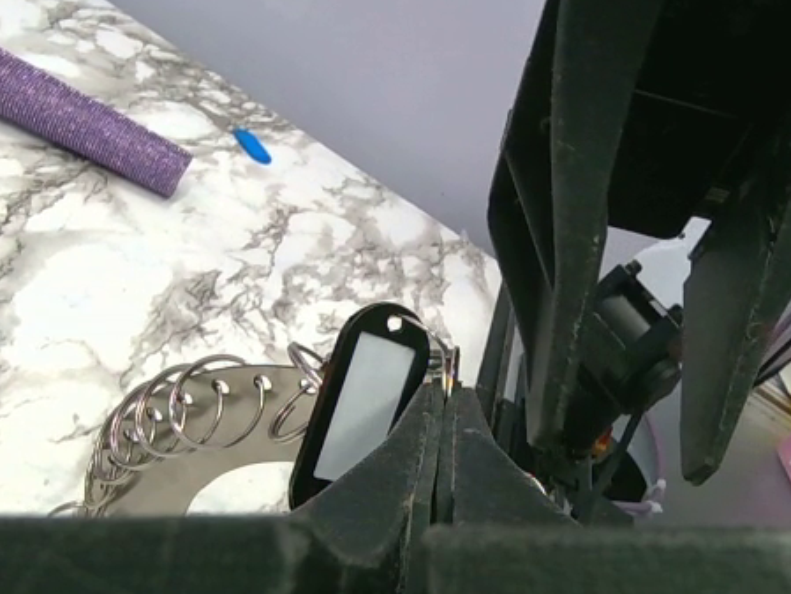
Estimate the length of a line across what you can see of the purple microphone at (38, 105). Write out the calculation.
Actual size: about 4.1 cm
Endpoints: (26, 129), (53, 76)
Size in the image = sqrt((53 - 26)^2 + (129 - 76)^2) = 59 px
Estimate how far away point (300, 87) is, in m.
0.75
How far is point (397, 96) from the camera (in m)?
0.75
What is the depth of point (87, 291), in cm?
39.7
